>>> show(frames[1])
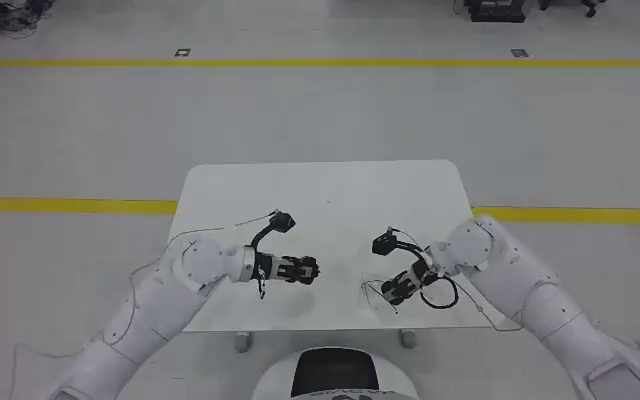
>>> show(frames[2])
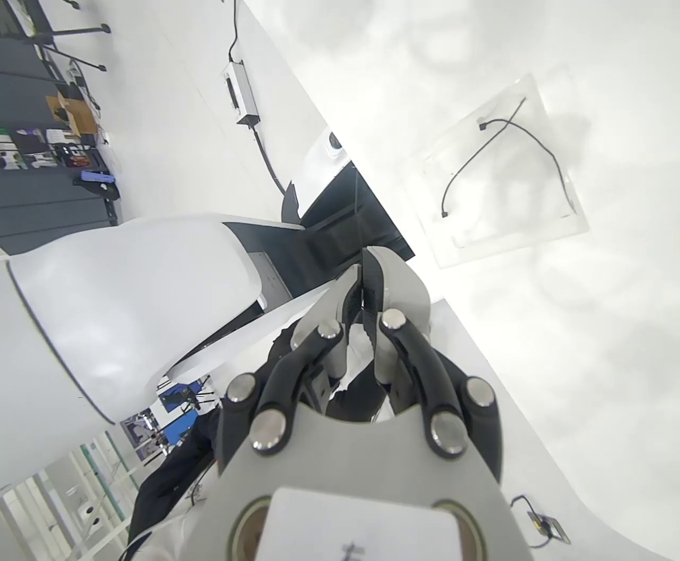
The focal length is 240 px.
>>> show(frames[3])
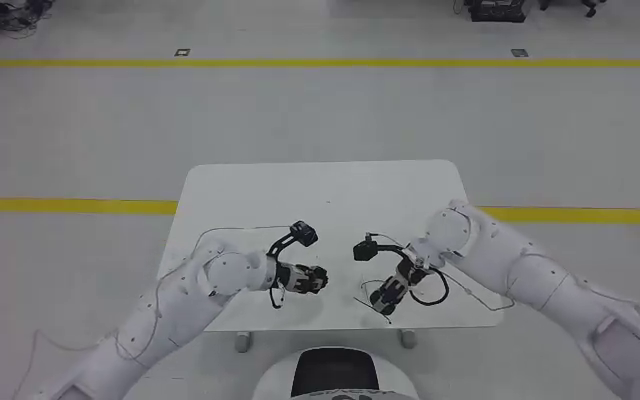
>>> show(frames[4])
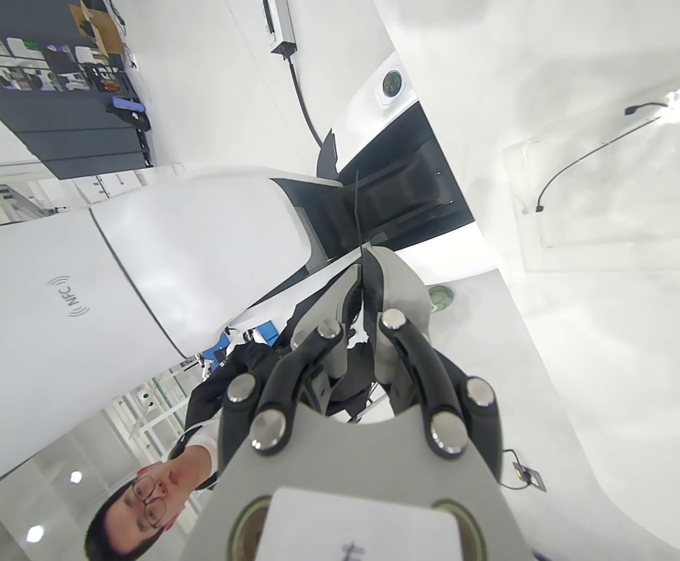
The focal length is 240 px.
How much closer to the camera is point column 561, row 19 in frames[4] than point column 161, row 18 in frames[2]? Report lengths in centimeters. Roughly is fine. 134 centimeters.
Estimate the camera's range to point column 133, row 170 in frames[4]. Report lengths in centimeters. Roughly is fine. 381 centimeters.
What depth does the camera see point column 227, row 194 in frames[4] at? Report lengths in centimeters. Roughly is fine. 30 centimeters.
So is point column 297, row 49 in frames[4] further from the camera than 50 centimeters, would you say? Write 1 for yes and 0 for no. 1
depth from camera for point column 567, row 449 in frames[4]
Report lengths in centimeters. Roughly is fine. 101 centimeters.
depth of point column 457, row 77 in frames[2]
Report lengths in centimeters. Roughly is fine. 18 centimeters.
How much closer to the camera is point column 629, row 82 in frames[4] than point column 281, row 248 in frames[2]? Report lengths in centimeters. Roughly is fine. 55 centimeters.
